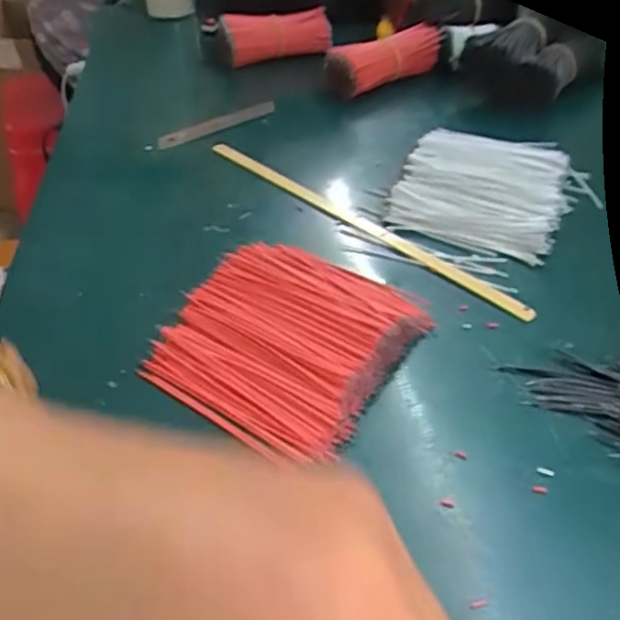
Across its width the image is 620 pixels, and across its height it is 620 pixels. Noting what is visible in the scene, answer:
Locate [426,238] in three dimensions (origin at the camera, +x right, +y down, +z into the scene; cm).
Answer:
(6.0, -3.7, 32.2)

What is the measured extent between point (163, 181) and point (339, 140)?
15.7 cm

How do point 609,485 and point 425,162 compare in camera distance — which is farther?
point 425,162

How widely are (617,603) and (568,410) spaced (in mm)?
73

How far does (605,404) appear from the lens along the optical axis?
235mm

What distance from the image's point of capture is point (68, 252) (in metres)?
0.384

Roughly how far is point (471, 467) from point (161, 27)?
1.682ft

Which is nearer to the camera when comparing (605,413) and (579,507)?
(579,507)

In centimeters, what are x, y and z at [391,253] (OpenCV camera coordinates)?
(4.1, -2.9, 31.5)

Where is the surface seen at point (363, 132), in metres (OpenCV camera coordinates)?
(0.041, -0.136, 0.474)

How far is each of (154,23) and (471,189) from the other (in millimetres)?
396

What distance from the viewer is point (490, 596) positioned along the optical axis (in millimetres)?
182

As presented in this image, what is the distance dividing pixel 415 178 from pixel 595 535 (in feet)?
0.677

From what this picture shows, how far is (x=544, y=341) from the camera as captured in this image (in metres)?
0.265

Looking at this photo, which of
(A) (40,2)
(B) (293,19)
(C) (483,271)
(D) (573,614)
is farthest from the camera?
(A) (40,2)

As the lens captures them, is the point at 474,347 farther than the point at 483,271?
No

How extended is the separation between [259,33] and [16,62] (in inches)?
51.94

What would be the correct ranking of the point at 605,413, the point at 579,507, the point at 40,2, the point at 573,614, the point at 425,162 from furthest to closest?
the point at 40,2 → the point at 425,162 → the point at 605,413 → the point at 579,507 → the point at 573,614

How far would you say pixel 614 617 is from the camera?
0.178 meters

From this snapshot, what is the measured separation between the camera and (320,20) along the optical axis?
1.710 ft

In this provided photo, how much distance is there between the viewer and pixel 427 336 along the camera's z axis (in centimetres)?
27.0

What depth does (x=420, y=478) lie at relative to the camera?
211mm

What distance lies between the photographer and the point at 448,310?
0.280 metres
